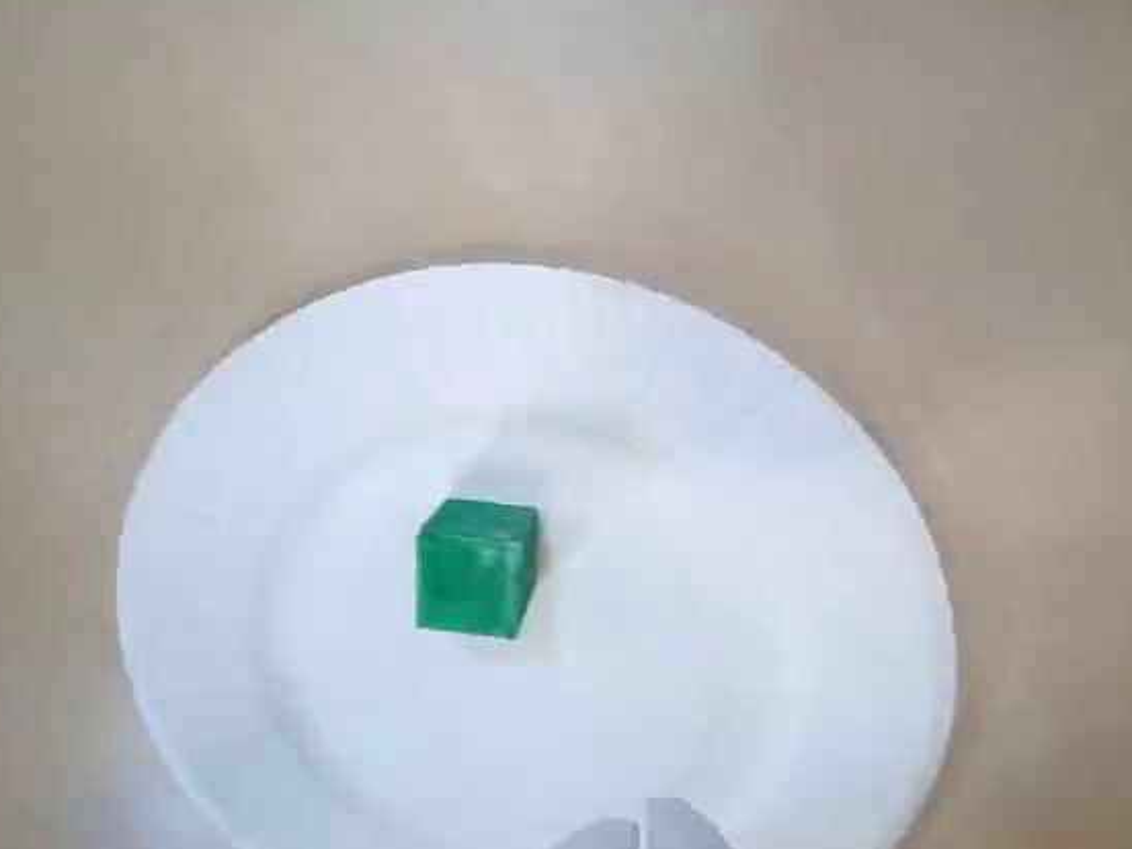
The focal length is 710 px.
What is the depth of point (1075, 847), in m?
0.187
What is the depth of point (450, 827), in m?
0.204
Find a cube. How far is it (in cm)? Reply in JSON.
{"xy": [476, 569], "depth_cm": 14.1}
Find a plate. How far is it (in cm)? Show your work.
Location: (794, 595)
Opposite edges: (117, 613), (952, 613)
Apparent span = 952 - 117 = 835 px
Real span ≈ 19.0 cm
Distance from the camera = focal length * real span / apparent span = 710 * 19.0 / 835 = 16.2 cm
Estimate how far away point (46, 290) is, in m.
0.154
